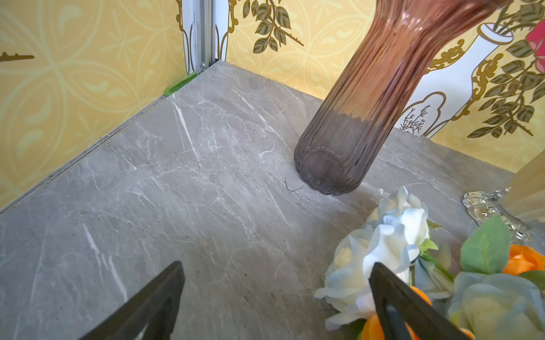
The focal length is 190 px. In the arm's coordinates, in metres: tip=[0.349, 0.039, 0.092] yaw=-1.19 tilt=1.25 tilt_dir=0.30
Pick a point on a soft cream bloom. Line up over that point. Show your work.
Soft cream bloom: at (368, 247)
Spot straight below the gripper: (248, 308)
Error right in the image ≈ 0.078 m
Error up in the image ≈ 0.028 m
Image right, in the arm's axes = (cos(yaw), sin(yaw)) = (cos(-1.19), sin(-1.19)) = (0.372, -0.928)
Image up, in the arm's axes = (-sin(yaw), cos(yaw)) = (0.928, 0.372)
Move = error right × image right + error up × image up = 0.078 × (0.372, -0.928) + 0.028 × (0.928, 0.372) = (0.055, -0.062) m
Goal = tip + move = (0.349, 0.039) + (0.055, -0.062) = (0.404, -0.023) m
Length of the move = √(0.055² + (-0.062)²) = 0.083 m
Lined up before the move (within 0.02 m)? 0.083 ≥ 0.02, so no
